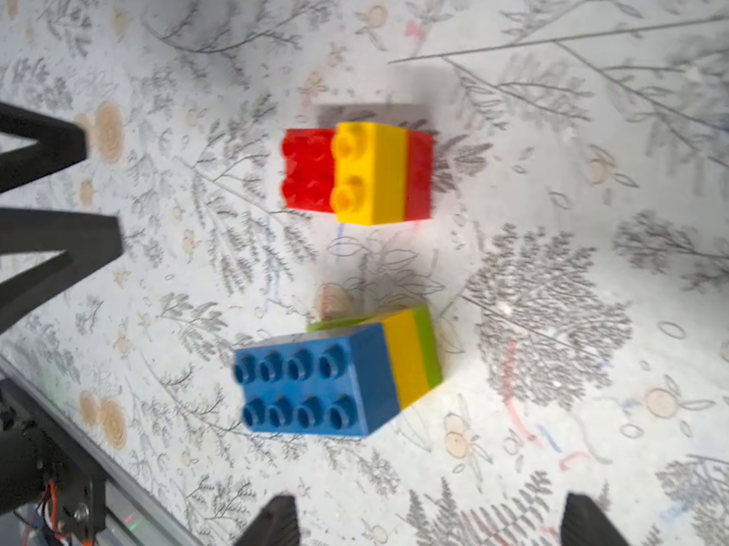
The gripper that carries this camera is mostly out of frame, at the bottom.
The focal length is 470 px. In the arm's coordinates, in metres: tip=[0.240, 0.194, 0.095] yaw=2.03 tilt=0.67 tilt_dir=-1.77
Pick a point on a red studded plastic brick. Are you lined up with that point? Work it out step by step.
Red studded plastic brick: pixel (307, 180)
Where the gripper would land if it went straight down: (557, 390)
Gap right in the image ≈ -0.099 m
Gap up in the image ≈ 0.071 m
Image right, in the arm's axes = (cos(yaw), sin(yaw)) = (cos(2.03), sin(2.03)) = (-0.443, 0.896)
Image up, in the arm's axes = (-sin(yaw), cos(yaw)) = (-0.896, -0.443)
Move = gap right * image right + gap up * image up = -0.099 * (-0.443, 0.896) + 0.071 * (-0.896, -0.443) = (-0.020, -0.120) m
Target = tip + move = (0.240, 0.194) + (-0.020, -0.120) = (0.220, 0.074) m
Length of the move = sqrt((-0.020)^2 + (-0.120)^2) = 0.122 m
Lined up (within 0.02 m)? 0.122 >= 0.02, so no
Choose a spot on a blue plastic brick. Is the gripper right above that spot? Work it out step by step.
Blue plastic brick: pixel (317, 380)
Where the gripper would land if it went straight down: (557, 390)
Gap right in the image ≈ -0.069 m
Gap up in the image ≈ 0.004 m
Image right, in the arm's axes = (cos(yaw), sin(yaw)) = (cos(2.03), sin(2.03)) = (-0.443, 0.896)
Image up, in the arm's axes = (-sin(yaw), cos(yaw)) = (-0.896, -0.443)
Move = gap right * image right + gap up * image up = -0.069 * (-0.443, 0.896) + 0.004 * (-0.896, -0.443) = (0.027, -0.064) m
Target = tip + move = (0.240, 0.194) + (0.027, -0.064) = (0.267, 0.130) m
Length of the move = sqrt(0.027^2 + (-0.064)^2) = 0.069 m
Lined up (within 0.02 m)? 0.069 >= 0.02, so no
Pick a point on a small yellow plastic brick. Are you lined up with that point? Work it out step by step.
Small yellow plastic brick: pixel (368, 198)
Where the gripper would land if it went straight down: (557, 390)
Gap right in the image ≈ -0.053 m
Gap up in the image ≈ 0.063 m
Image right, in the arm's axes = (cos(yaw), sin(yaw)) = (cos(2.03), sin(2.03)) = (-0.443, 0.896)
Image up, in the arm's axes = (-sin(yaw), cos(yaw)) = (-0.896, -0.443)
Move = gap right * image right + gap up * image up = -0.053 * (-0.443, 0.896) + 0.063 * (-0.896, -0.443) = (-0.033, -0.075) m
Target = tip + move = (0.240, 0.194) + (-0.033, -0.075) = (0.207, 0.119) m
Length of the move = sqrt((-0.033)^2 + (-0.075)^2) = 0.082 m
Lined up (within 0.02 m)? 0.082 >= 0.02, so no
